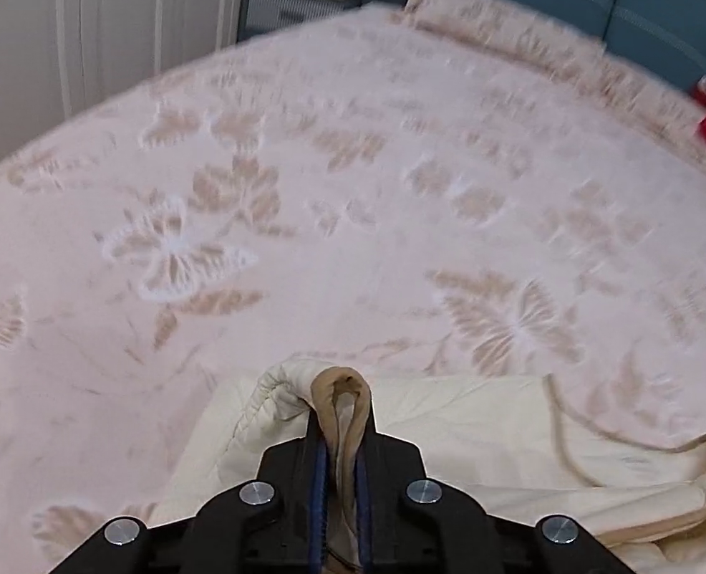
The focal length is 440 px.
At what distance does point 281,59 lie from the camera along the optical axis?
0.675 metres

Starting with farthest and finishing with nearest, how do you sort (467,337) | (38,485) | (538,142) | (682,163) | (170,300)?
(682,163), (538,142), (467,337), (170,300), (38,485)

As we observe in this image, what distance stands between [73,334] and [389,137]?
0.429 meters

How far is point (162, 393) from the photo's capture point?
9.18 inches

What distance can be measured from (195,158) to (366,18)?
986 millimetres

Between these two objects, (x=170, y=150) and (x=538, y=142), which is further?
(x=538, y=142)

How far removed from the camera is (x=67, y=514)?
0.165 metres

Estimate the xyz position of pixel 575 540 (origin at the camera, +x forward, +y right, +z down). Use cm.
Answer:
(5.9, 3.8, 4.3)

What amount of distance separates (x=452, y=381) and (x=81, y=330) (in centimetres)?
24.5

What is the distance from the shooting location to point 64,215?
310 mm

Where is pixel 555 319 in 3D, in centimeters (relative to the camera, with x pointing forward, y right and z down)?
(36.3, 18.0, 2.8)

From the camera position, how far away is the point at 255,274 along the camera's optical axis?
1.047 ft

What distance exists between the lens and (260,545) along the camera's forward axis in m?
0.065

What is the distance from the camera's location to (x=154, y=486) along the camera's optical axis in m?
0.194

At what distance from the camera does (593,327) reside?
0.367 metres

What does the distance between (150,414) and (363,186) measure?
30.1 cm

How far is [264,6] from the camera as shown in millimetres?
1489

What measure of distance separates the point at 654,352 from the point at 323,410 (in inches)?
15.87

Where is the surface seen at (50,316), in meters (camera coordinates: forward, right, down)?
(0.243, -0.201, 0.019)

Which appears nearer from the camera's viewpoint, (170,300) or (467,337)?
(170,300)

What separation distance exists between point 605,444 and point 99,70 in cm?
138.4

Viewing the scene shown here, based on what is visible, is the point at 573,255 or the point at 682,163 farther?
the point at 682,163

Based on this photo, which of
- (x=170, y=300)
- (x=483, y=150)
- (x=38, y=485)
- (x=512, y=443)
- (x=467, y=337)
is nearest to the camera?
(x=38, y=485)
